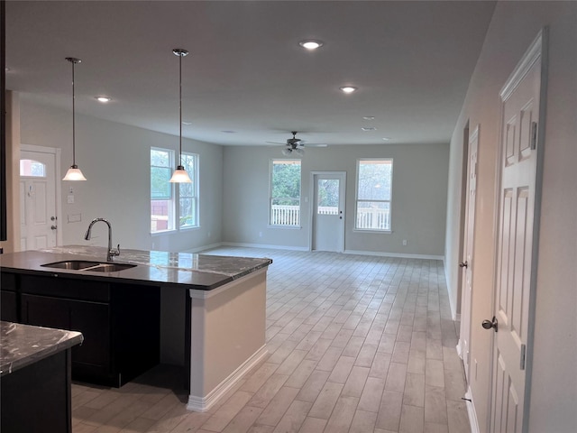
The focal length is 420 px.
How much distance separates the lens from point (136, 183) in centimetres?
752

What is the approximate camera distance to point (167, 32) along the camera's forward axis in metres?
2.86

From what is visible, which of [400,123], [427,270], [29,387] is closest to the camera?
[29,387]

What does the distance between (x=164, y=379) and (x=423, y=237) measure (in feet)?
24.2

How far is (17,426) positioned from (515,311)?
185cm

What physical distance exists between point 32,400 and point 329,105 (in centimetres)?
440

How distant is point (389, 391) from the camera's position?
3176 mm

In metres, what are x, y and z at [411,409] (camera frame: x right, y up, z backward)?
(0.85, -1.34, -2.91)

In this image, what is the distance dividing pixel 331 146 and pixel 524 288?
8.78m

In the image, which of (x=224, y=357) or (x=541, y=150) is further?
(x=224, y=357)

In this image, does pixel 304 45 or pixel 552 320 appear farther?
pixel 304 45

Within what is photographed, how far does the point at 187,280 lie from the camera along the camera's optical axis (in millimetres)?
2867

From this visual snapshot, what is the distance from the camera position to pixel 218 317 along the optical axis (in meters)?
2.99

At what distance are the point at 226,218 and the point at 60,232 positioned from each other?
5.26m

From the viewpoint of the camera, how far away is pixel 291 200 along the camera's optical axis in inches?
412

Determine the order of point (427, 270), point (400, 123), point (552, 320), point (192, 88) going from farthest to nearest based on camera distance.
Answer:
point (427, 270), point (400, 123), point (192, 88), point (552, 320)

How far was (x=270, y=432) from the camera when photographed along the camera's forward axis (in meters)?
2.62

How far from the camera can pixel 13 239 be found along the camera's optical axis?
5.01 meters

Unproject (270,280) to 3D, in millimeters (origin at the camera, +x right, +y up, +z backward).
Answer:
(-292, -1055, -6973)

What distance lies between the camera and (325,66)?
3568mm

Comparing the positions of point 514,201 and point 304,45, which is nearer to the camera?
point 514,201

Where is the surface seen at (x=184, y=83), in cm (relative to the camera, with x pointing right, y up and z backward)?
(-106, 135, -426)

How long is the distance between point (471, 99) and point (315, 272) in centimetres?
458
